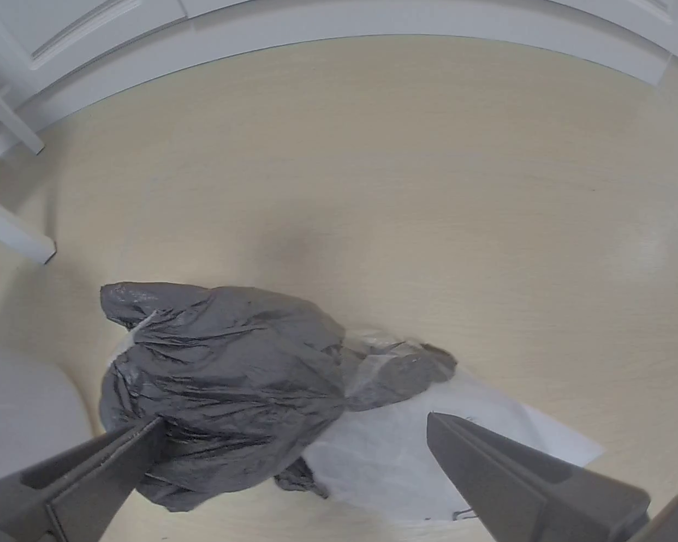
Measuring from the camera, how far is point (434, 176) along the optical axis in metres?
0.233

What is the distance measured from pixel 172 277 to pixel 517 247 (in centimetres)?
27.8

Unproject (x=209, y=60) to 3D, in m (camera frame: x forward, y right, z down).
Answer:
(0.368, -0.198, -0.350)

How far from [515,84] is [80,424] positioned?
56.0cm

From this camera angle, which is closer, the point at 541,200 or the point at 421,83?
the point at 541,200

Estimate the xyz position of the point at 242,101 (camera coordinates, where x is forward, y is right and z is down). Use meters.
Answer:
(0.307, -0.113, -0.213)

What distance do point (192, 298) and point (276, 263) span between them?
12.2 centimetres

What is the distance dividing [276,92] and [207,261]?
0.230 m

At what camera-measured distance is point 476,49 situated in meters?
0.324

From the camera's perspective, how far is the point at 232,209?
23.6 centimetres

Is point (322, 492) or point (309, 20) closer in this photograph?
point (322, 492)

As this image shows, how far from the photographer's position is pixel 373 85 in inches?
11.60

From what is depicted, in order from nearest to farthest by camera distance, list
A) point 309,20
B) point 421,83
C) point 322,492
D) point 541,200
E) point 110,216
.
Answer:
1. point 322,492
2. point 541,200
3. point 110,216
4. point 421,83
5. point 309,20

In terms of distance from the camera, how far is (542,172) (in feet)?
0.753

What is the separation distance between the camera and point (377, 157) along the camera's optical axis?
247 mm

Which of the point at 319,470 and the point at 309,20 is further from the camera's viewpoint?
the point at 309,20

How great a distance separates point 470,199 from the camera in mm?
222

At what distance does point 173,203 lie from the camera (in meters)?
0.247

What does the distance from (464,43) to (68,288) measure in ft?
1.960

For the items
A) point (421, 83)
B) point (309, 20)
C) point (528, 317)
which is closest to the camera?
point (528, 317)

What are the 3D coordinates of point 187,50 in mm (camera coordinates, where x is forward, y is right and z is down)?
(342, -227, -361)

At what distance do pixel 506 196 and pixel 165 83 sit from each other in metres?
0.514

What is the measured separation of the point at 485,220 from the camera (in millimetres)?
213
